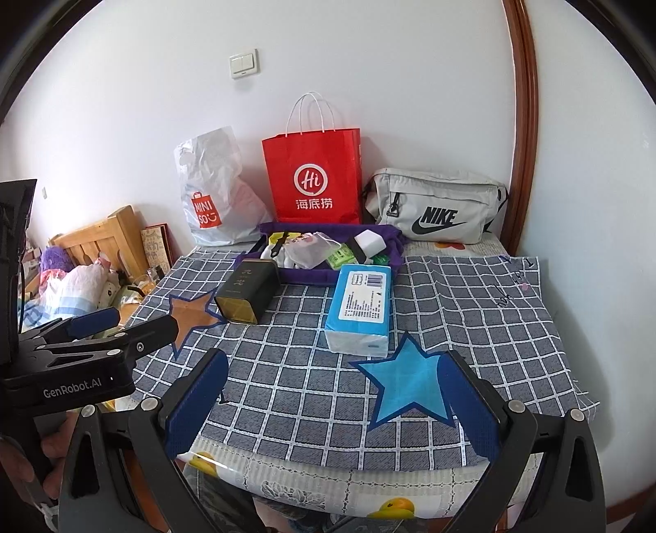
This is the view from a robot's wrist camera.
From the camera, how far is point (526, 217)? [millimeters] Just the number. 600
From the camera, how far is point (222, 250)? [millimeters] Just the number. 654
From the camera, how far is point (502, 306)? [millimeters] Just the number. 405
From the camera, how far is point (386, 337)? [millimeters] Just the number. 334
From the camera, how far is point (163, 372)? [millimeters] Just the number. 348
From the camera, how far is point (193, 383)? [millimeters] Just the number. 79
